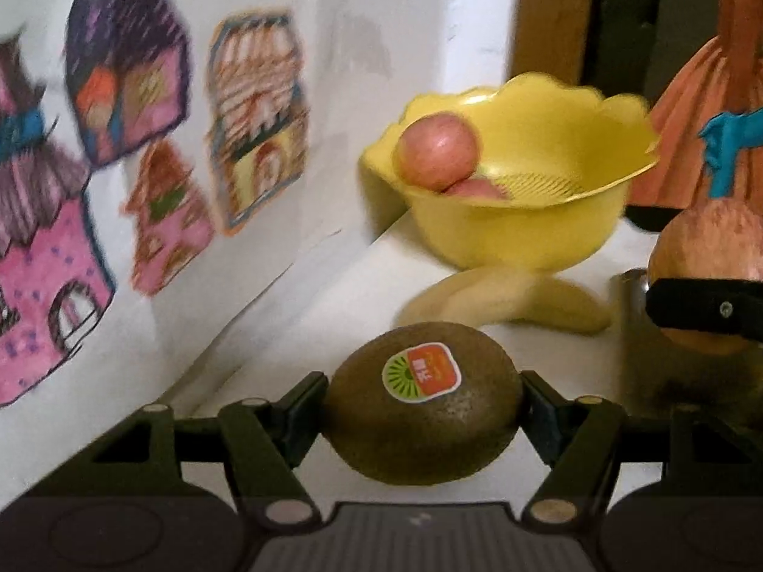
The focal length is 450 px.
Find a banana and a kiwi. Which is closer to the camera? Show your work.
Banana: at (509, 306), depth ≈ 28.3 cm
Kiwi: at (422, 403), depth ≈ 11.5 cm
Compare the depths: 11.5 < 28.3
Answer: kiwi
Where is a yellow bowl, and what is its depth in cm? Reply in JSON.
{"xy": [540, 227], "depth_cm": 26.8}
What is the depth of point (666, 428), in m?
0.086
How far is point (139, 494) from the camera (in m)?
0.056
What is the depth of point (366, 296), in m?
0.304
